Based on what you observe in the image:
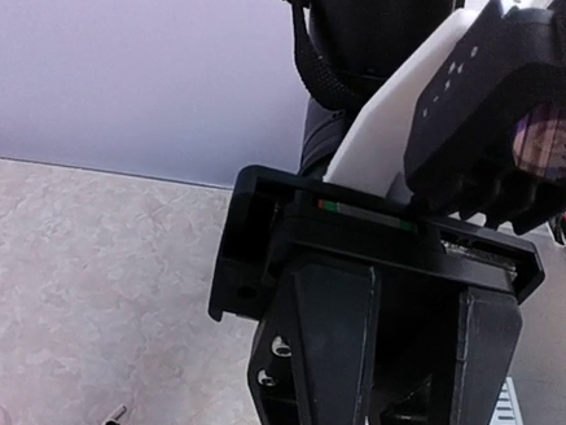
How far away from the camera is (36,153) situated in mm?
710

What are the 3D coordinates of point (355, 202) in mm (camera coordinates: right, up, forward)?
(19, 3, 122)

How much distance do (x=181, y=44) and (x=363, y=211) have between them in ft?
1.795

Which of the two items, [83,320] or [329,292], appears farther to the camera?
[83,320]

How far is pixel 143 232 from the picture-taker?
20.80 inches

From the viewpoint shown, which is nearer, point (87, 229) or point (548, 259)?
point (87, 229)

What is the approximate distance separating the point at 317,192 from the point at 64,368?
35.0 centimetres

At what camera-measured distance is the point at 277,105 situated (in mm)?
629

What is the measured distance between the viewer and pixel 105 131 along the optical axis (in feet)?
2.219

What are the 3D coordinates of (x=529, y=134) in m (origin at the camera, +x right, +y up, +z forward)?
(0.039, 0.013, 0.066)

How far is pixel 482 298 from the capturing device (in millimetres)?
107

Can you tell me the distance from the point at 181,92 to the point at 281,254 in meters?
0.571

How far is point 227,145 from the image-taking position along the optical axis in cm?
67.1

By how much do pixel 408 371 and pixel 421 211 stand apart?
0.047 meters

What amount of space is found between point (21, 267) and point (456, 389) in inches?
19.34

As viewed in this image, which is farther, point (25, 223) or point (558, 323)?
point (25, 223)

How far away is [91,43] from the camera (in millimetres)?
595

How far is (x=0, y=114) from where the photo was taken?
26.42 inches

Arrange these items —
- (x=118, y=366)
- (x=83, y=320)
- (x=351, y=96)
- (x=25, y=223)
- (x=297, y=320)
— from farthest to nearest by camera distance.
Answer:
1. (x=25, y=223)
2. (x=83, y=320)
3. (x=118, y=366)
4. (x=351, y=96)
5. (x=297, y=320)

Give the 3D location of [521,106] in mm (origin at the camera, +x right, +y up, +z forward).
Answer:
(35, 16, 60)

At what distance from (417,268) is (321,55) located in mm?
97

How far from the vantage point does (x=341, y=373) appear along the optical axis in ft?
0.303

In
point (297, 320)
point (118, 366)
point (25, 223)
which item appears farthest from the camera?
point (25, 223)
